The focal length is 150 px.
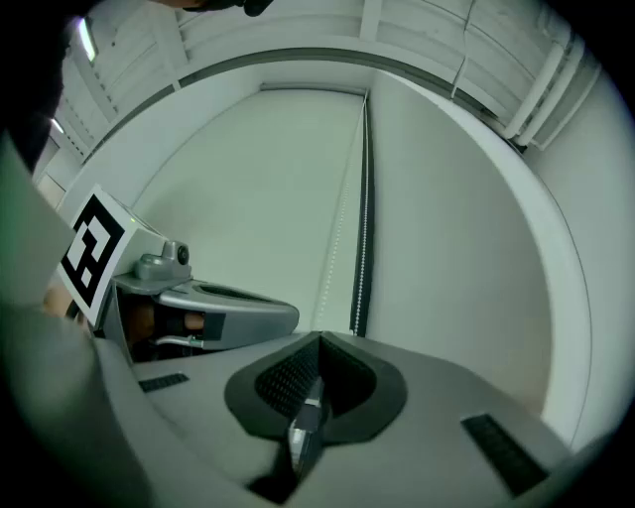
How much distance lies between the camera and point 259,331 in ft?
0.316

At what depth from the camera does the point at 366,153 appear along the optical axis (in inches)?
15.66

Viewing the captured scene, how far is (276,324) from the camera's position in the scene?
0.105 metres

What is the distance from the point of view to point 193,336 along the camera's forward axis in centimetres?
7.3

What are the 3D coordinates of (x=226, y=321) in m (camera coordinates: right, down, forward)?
(-0.058, 0.043, 0.081)

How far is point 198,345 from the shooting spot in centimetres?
7.0

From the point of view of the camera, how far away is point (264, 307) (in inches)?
4.01

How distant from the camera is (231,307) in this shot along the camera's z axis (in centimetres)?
8.4

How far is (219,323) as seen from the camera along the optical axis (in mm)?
78

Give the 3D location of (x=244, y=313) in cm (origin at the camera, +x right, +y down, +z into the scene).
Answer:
(-4.8, 3.9, 8.8)

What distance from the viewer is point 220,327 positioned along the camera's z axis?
0.257 ft
